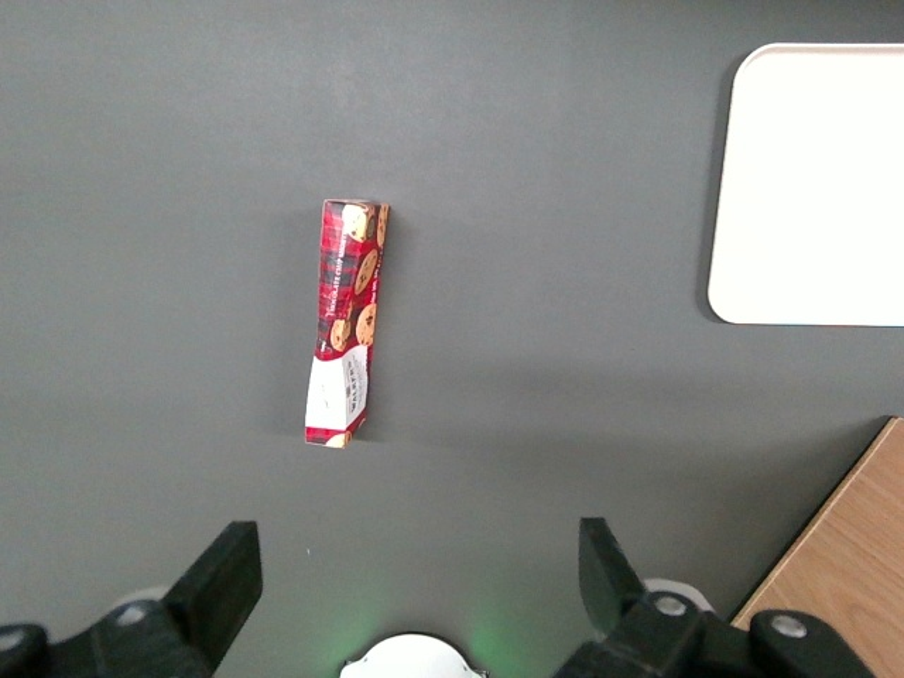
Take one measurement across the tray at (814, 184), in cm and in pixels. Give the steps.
True size ≈ 27.1 cm
Edges: (805, 44), (805, 324)
Size in pixels = 324 - 44 = 280 px
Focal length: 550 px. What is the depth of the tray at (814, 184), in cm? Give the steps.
Distance = focal length · true size / size in pixels = 550 · 27.1 / 280 = 53.2 cm
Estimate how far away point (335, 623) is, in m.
0.69
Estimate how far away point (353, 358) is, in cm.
55.0
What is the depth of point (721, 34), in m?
0.51
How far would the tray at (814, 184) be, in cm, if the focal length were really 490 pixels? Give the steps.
Distance = focal length · true size / size in pixels = 490 · 27.1 / 280 = 47.4 cm
